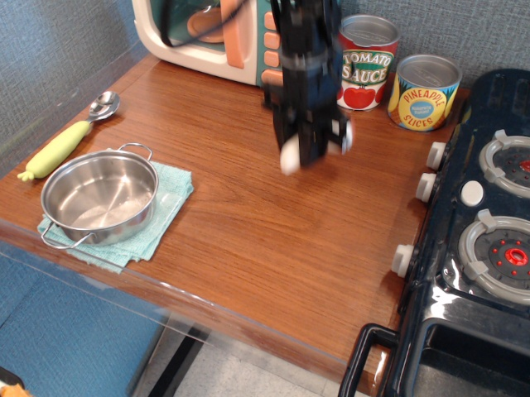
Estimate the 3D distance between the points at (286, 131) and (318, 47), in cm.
9.2
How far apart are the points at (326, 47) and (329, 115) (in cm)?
5.4
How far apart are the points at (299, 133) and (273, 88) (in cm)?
5.2
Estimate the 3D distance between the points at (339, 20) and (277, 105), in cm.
9.3
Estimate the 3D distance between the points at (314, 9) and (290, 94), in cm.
7.4
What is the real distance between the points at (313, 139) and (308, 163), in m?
0.030
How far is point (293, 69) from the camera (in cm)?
40.9
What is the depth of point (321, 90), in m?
0.426
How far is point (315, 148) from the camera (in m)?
0.439
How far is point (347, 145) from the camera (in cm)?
42.8
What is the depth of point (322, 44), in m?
0.404
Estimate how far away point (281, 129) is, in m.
0.458
